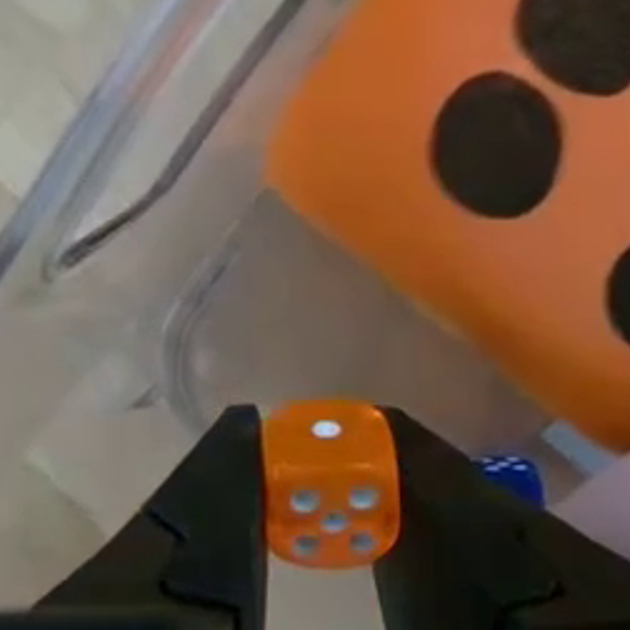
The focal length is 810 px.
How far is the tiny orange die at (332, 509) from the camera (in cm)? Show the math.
True size: about 1.9 cm
Endpoints: (327, 402), (336, 569)
Size in pixels = sqrt((336 - 327)^2 + (569 - 402)^2) = 167 px
Distance from the camera = focal length * true size / size in pixels = 810 * 1.9 / 167 = 9.2 cm
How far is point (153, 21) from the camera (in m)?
0.185
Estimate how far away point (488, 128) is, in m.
0.101
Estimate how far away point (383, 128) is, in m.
0.104
